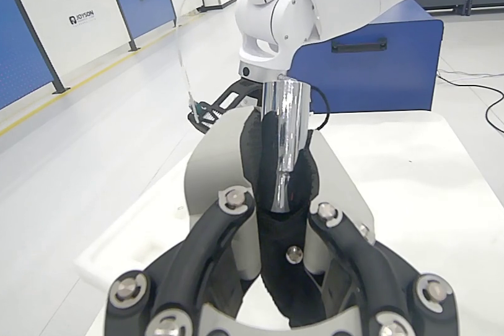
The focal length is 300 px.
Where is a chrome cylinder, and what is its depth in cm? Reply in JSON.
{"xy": [287, 96], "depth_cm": 11.3}
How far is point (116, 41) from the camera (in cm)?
399.7
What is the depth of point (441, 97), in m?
2.112
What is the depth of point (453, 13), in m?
3.844
